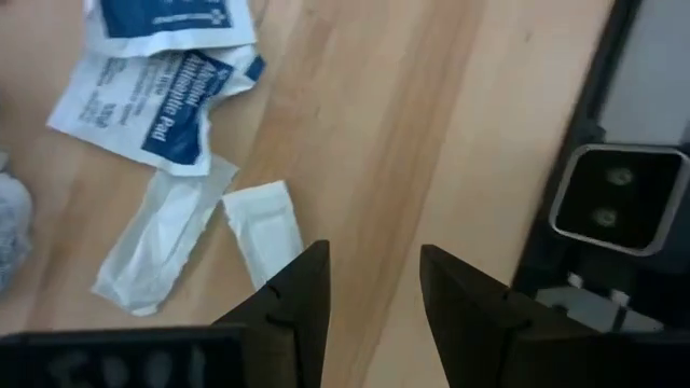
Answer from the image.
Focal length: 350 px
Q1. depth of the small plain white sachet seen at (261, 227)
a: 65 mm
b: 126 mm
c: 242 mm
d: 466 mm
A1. b

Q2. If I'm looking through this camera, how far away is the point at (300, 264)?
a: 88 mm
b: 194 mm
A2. a

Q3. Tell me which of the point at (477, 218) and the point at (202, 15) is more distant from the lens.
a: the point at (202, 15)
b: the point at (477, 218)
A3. b

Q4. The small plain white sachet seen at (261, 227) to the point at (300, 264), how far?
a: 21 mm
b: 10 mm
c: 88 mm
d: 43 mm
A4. d

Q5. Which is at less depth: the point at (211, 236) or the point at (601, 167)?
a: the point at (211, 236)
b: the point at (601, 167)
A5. a

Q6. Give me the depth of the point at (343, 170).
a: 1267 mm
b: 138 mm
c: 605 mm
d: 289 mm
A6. b

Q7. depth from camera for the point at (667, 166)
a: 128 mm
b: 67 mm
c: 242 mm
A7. a

